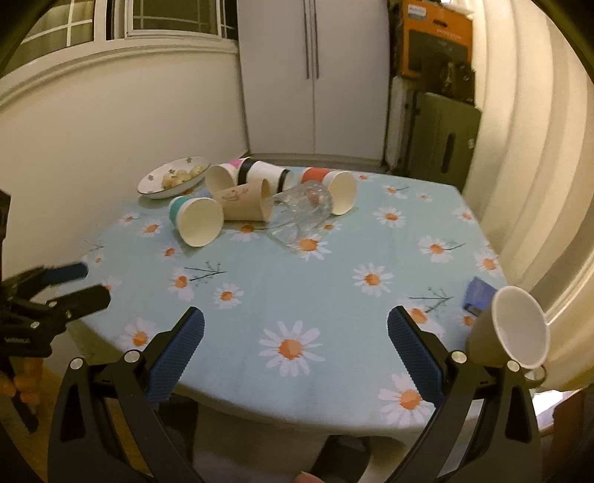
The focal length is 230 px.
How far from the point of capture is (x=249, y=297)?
0.874ft

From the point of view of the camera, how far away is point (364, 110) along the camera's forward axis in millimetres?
1279

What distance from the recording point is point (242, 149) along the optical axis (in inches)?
63.56

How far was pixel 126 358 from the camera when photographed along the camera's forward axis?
0.061 m

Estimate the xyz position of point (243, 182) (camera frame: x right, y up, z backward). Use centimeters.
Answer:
(-9.3, 11.8, -40.0)

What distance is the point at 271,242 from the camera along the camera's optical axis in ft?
1.103

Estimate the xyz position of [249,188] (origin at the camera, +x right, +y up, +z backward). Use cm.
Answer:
(-6.8, 9.0, -33.6)

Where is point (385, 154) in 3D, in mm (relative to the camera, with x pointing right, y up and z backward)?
(656, 662, -1443)

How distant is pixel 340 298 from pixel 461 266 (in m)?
0.202

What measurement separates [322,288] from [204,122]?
1.222 m

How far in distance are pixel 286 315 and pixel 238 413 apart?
120mm

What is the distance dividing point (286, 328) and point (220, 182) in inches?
12.20

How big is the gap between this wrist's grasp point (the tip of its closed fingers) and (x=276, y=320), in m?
0.122

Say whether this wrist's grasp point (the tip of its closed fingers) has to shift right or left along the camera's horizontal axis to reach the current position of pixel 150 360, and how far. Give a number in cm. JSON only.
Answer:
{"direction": "left", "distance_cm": 5.4}

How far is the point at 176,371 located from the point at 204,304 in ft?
0.637

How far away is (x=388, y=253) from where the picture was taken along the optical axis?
1.005 feet

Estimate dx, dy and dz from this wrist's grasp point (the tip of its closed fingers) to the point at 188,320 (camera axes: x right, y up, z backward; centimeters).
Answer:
(-4.9, 0.3, 3.7)

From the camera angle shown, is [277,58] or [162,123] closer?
[162,123]

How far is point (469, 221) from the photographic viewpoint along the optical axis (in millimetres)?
355

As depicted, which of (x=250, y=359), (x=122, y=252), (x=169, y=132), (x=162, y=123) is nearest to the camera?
(x=250, y=359)

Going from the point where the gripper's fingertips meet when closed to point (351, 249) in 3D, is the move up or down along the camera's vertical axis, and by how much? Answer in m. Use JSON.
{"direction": "up", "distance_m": 0.033}

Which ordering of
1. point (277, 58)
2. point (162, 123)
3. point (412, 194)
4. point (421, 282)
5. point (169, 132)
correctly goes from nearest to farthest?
point (421, 282) < point (412, 194) < point (162, 123) < point (169, 132) < point (277, 58)

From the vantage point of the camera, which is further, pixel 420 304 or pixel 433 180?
pixel 433 180

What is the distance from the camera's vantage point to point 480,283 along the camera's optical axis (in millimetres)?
235

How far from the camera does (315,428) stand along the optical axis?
0.157 m

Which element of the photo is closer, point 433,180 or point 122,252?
point 122,252

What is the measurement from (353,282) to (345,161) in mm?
1483
